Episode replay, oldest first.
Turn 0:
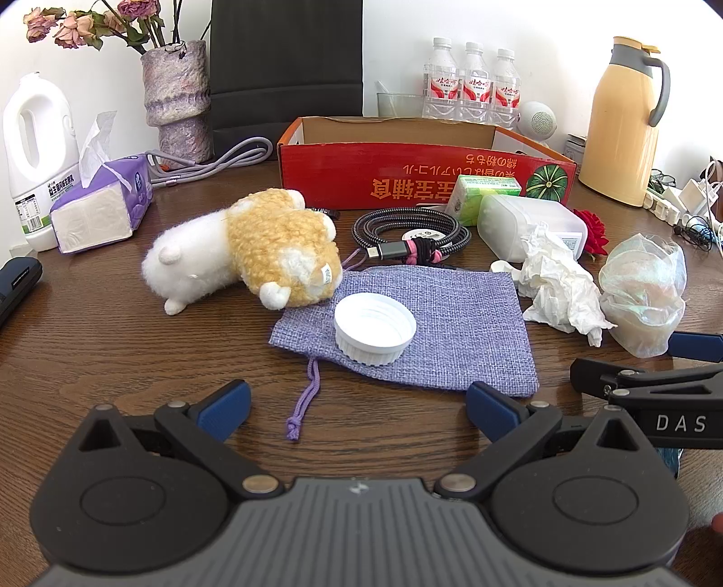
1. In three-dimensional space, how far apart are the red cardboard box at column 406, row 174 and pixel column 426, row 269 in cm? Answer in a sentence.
The vector from the red cardboard box at column 406, row 174 to pixel column 426, row 269 has a length of 13.4 centimetres.
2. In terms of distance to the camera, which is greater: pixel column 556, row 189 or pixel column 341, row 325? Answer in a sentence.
Of pixel column 556, row 189 and pixel column 341, row 325, the more remote from the camera is pixel column 556, row 189.
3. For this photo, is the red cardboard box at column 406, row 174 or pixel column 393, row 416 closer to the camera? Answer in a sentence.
Of the red cardboard box at column 406, row 174 and pixel column 393, row 416, the camera is closer to pixel column 393, row 416.
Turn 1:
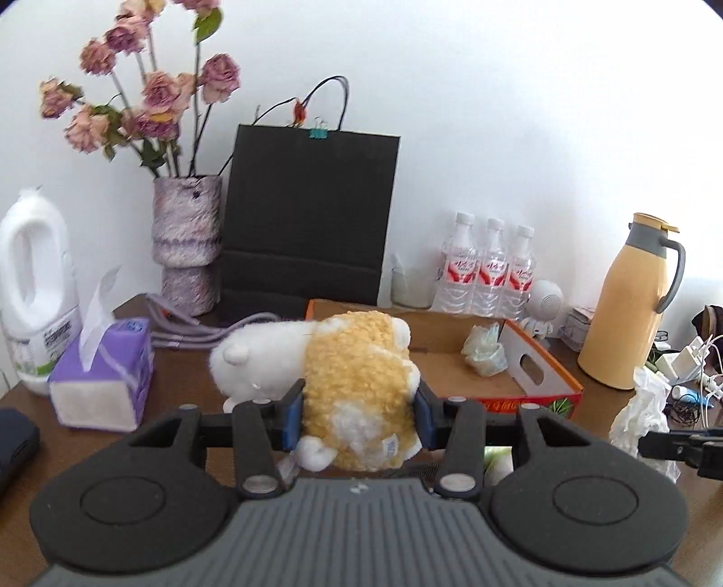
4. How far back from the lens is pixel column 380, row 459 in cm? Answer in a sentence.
The range from the camera to pixel column 380, row 459 is 12.9 centimetres.
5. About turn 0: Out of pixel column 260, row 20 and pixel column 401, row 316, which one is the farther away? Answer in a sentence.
Of pixel column 260, row 20 and pixel column 401, row 316, the one farther from the camera is pixel column 260, row 20.
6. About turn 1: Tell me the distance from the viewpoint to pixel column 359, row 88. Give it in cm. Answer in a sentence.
In camera coordinates, pixel column 359, row 88 has a depth of 51.0 centimetres.
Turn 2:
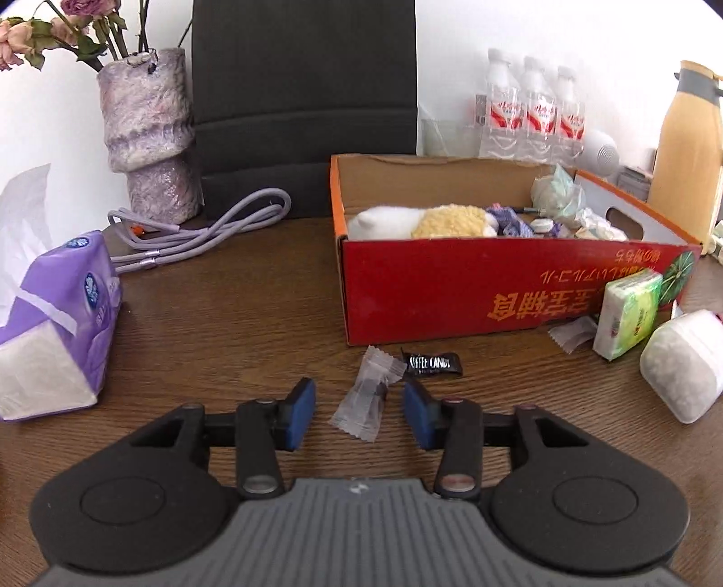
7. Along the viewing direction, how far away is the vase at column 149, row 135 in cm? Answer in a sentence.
From the lens, the vase at column 149, row 135 is about 30.7 centimetres away.
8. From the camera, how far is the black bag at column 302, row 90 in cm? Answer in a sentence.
Along the camera's viewing axis, the black bag at column 302, row 90 is 31.1 centimetres out.
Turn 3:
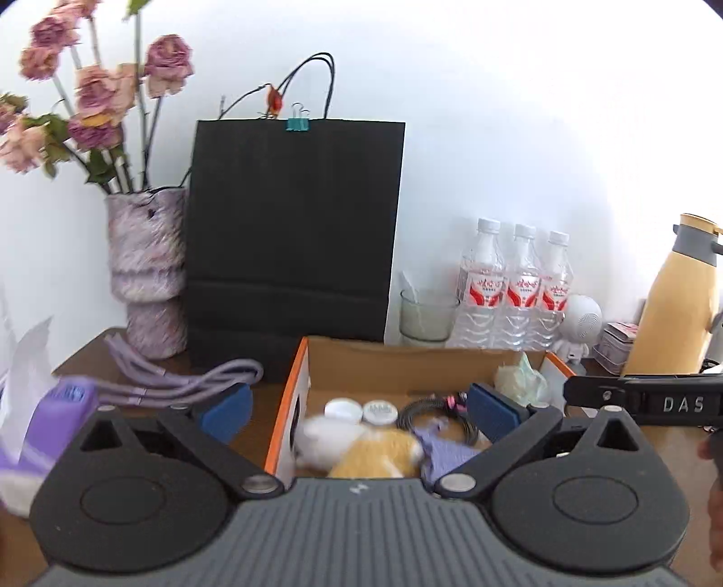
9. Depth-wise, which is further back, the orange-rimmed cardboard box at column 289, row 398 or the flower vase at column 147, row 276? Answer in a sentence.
Between the orange-rimmed cardboard box at column 289, row 398 and the flower vase at column 147, row 276, the object deeper in the scene is the flower vase.
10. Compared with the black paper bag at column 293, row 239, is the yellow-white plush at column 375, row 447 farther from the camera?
nope
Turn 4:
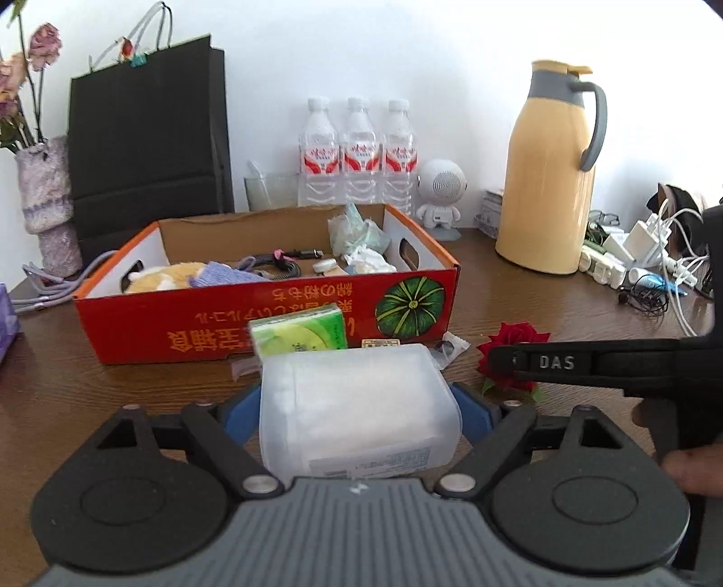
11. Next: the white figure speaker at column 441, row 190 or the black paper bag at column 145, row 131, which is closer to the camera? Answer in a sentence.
Checking the white figure speaker at column 441, row 190 against the black paper bag at column 145, row 131, the one with less depth is the black paper bag.
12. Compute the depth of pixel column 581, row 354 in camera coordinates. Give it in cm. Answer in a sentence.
The range from the camera to pixel column 581, row 354 is 12.0 centimetres.
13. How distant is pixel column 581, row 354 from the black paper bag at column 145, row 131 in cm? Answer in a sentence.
The Euclidean distance from the black paper bag at column 145, row 131 to pixel column 581, row 354 measures 51.6 centimetres.
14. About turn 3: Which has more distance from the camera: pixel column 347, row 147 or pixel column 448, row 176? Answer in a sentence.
From the camera's viewpoint, the farther of pixel column 448, row 176 and pixel column 347, row 147 is pixel column 448, row 176.
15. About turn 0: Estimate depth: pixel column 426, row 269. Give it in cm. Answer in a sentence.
The distance from the camera to pixel column 426, row 269 comes out to 22.4 centimetres.
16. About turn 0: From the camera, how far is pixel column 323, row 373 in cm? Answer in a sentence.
Relative to the camera, pixel column 323, row 373 sits at a depth of 17.0 centimetres.
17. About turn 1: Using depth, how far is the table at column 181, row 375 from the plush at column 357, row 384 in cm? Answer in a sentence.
From the table at column 181, row 375 to the plush at column 357, row 384 it is 34.3 centimetres.
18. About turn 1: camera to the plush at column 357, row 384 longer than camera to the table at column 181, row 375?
nope
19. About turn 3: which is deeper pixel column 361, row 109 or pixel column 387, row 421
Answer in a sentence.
Of the two, pixel column 361, row 109 and pixel column 387, row 421, the farther is pixel column 361, row 109.
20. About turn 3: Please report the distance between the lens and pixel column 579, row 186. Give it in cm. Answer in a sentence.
Pixel column 579, row 186 has a depth from the camera of 45.2 centimetres.
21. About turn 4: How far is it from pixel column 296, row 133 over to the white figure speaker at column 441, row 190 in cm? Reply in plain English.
Straight-line distance, pixel column 296, row 133 to the white figure speaker at column 441, row 190: 25.1 centimetres.
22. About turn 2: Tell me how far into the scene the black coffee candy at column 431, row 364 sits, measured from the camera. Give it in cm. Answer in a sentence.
The distance between the lens and the black coffee candy at column 431, row 364 is 18.0 centimetres.
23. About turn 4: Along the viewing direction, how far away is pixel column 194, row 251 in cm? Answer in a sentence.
The distance between the lens and pixel column 194, row 251 is 42.6 centimetres.
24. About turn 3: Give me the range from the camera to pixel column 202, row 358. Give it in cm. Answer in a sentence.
The distance from the camera to pixel column 202, row 358 is 41.4 centimetres.
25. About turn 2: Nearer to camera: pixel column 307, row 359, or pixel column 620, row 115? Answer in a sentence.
For pixel column 307, row 359 versus pixel column 620, row 115, closer to the camera is pixel column 307, row 359.
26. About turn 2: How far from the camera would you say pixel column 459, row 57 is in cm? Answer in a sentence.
The depth at pixel column 459, row 57 is 37.9 centimetres.
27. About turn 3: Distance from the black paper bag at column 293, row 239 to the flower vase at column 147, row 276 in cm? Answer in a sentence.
The flower vase at column 147, row 276 and the black paper bag at column 293, row 239 are 20.5 centimetres apart.
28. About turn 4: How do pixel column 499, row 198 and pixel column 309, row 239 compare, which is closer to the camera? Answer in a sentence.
Pixel column 499, row 198 and pixel column 309, row 239 differ in depth, and the closer of them is pixel column 309, row 239.
